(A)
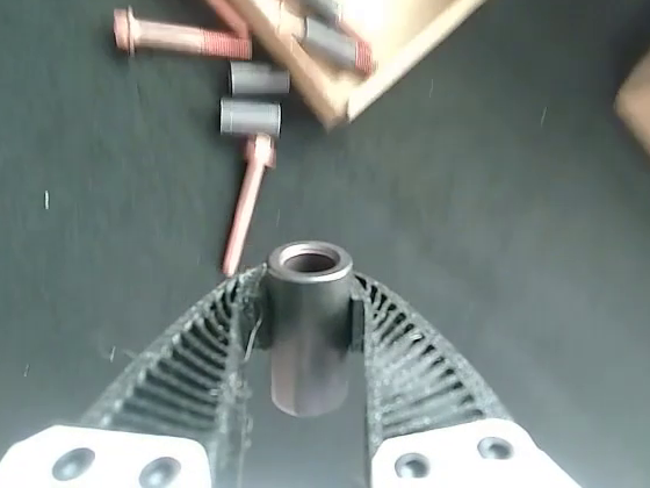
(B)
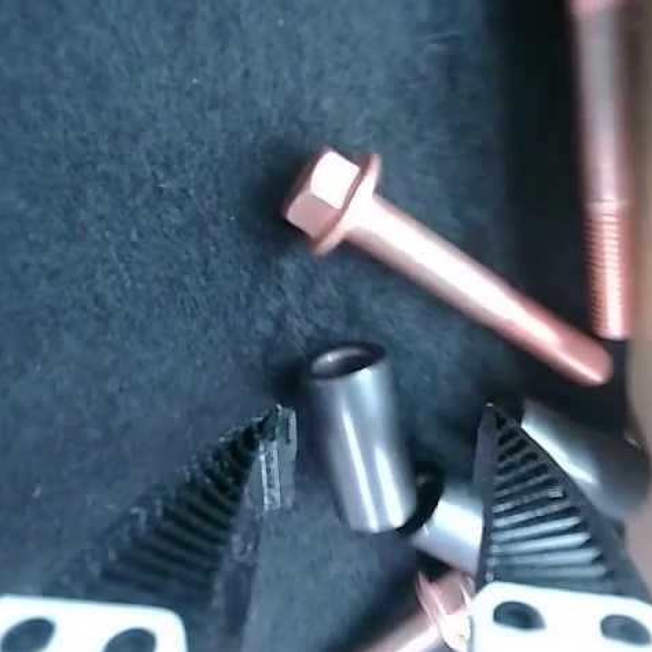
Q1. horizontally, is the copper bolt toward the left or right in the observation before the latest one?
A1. left

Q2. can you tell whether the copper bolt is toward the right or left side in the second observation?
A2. right

